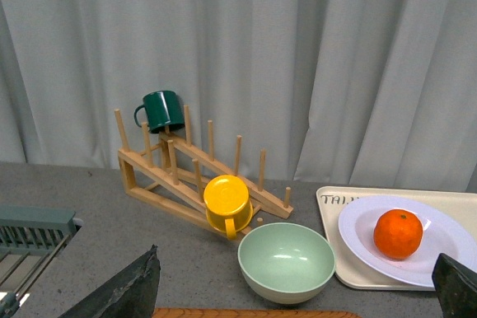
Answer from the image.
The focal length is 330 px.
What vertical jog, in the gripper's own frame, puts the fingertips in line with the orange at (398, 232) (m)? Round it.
down: 0.22 metres
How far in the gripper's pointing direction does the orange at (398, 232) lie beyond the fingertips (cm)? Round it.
33 centimetres
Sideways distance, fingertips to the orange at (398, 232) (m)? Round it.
right: 0.20 metres
